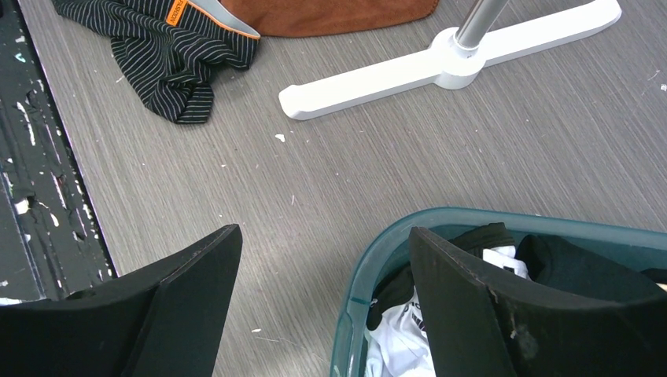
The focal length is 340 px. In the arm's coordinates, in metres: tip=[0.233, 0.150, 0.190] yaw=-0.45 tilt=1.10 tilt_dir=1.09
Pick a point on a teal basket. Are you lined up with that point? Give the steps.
Teal basket: pixel (633, 247)
Going straight down, the gripper lands at: (312, 254)
Gap right in the image ~ 0.238 m
Gap up in the image ~ 0.002 m
Image right, in the arm's axes = (cos(yaw), sin(yaw)) = (cos(-0.45), sin(-0.45)) = (0.900, -0.435)
Image up, in the arm's axes = (-sin(yaw), cos(yaw)) = (0.435, 0.900)
Move = gap right * image right + gap up * image up = 0.238 * (0.900, -0.435) + 0.002 * (0.435, 0.900) = (0.215, -0.102) m
Target = tip + move = (0.233, 0.150) + (0.215, -0.102) = (0.448, 0.048) m
Length of the move = sqrt(0.215**2 + (-0.102)**2) = 0.238 m
Lined up (within 0.02 m)? 0.238 >= 0.02, so no
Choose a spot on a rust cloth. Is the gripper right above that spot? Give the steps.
Rust cloth: pixel (278, 17)
Going straight down, the gripper lands at: (312, 254)
Gap right in the image ~ -0.037 m
Gap up in the image ~ 0.232 m
Image right, in the arm's axes = (cos(yaw), sin(yaw)) = (cos(-0.45), sin(-0.45)) = (0.900, -0.435)
Image up, in the arm's axes = (-sin(yaw), cos(yaw)) = (0.435, 0.900)
Move = gap right * image right + gap up * image up = -0.037 * (0.900, -0.435) + 0.232 * (0.435, 0.900) = (0.068, 0.225) m
Target = tip + move = (0.233, 0.150) + (0.068, 0.225) = (0.301, 0.375) m
Length of the move = sqrt(0.068**2 + 0.225**2) = 0.235 m
Lined up (within 0.02 m)? 0.235 >= 0.02, so no
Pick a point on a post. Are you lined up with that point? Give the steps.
Post: pixel (487, 17)
Going straight down, the gripper lands at: (312, 254)
Gap right in the image ~ 0.143 m
Gap up in the image ~ 0.192 m
Image right, in the arm's axes = (cos(yaw), sin(yaw)) = (cos(-0.45), sin(-0.45)) = (0.900, -0.435)
Image up, in the arm's axes = (-sin(yaw), cos(yaw)) = (0.435, 0.900)
Move = gap right * image right + gap up * image up = 0.143 * (0.900, -0.435) + 0.192 * (0.435, 0.900) = (0.212, 0.111) m
Target = tip + move = (0.233, 0.150) + (0.212, 0.111) = (0.445, 0.261) m
Length of the move = sqrt(0.212**2 + 0.111**2) = 0.239 m
Lined up (within 0.02 m)? 0.239 >= 0.02, so no
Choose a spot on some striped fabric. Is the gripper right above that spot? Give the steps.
Striped fabric: pixel (167, 55)
Going straight down, the gripper lands at: (312, 254)
Gap right in the image ~ -0.139 m
Gap up in the image ~ 0.183 m
Image right, in the arm's axes = (cos(yaw), sin(yaw)) = (cos(-0.45), sin(-0.45)) = (0.900, -0.435)
Image up, in the arm's axes = (-sin(yaw), cos(yaw)) = (0.435, 0.900)
Move = gap right * image right + gap up * image up = -0.139 * (0.900, -0.435) + 0.183 * (0.435, 0.900) = (-0.045, 0.225) m
Target = tip + move = (0.233, 0.150) + (-0.045, 0.225) = (0.188, 0.375) m
Length of the move = sqrt((-0.045)**2 + 0.225**2) = 0.229 m
Lined up (within 0.02 m)? 0.229 >= 0.02, so no
